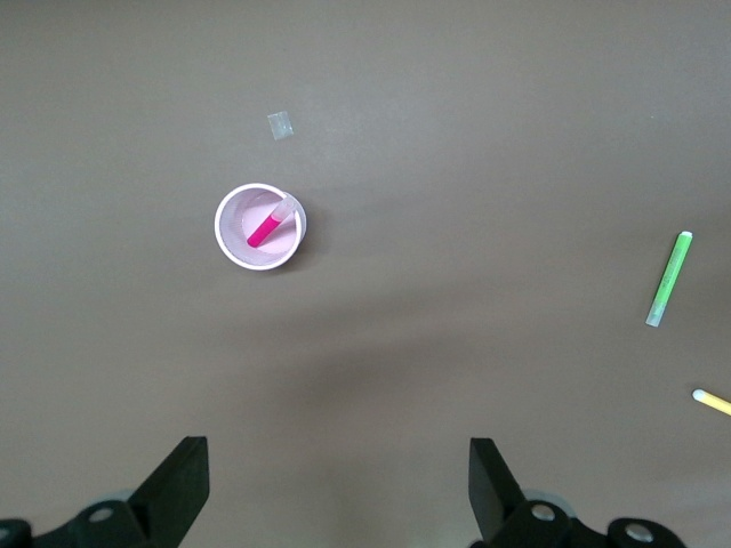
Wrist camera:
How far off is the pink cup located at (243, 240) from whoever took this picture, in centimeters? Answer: About 54.4 cm
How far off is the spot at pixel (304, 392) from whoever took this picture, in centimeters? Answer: About 59.4 cm
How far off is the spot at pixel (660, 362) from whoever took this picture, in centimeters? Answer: About 60.9 cm
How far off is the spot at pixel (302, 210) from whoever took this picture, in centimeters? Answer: About 52.5 cm
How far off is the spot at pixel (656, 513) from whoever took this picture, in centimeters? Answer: About 64.7 cm
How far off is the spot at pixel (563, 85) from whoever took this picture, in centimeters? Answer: About 54.4 cm
